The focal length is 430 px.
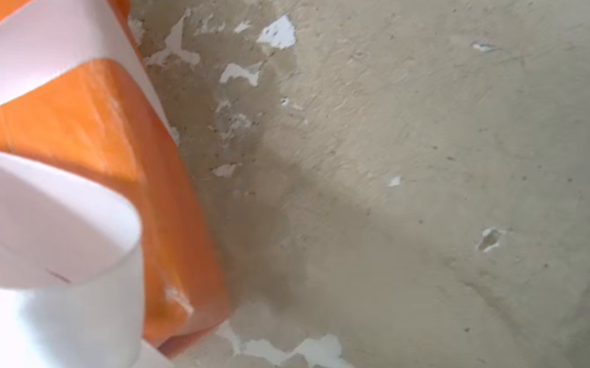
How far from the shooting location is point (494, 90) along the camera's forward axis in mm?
189

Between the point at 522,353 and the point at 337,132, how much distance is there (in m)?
0.10

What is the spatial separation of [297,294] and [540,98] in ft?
0.37

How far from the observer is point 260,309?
0.16 m

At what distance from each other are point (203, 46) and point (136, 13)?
35 mm

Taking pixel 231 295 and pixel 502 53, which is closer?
pixel 231 295

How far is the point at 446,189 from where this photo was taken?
0.18 metres

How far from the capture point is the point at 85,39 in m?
0.10

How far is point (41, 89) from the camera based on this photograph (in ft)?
0.30

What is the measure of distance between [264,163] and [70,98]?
9.2 centimetres

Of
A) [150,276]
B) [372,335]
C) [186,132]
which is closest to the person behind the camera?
[150,276]

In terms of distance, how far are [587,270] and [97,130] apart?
6.59 inches

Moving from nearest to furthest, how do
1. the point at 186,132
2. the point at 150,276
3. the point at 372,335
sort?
the point at 150,276, the point at 372,335, the point at 186,132

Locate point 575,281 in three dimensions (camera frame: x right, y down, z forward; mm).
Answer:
(94, 33, 168)

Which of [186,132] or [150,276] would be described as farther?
[186,132]

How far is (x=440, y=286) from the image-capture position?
165 mm

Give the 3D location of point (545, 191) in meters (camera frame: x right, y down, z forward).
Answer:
(0.087, 0.005, 0.177)

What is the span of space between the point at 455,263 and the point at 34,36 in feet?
0.49

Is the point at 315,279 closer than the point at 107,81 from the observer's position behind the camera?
No

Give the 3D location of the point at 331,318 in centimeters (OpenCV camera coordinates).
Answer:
(1.3, 4.7, 15.9)

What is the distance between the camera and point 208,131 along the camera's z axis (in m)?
0.18

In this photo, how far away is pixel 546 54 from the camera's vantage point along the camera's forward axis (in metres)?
0.19

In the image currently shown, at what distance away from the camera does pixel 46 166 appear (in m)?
0.09
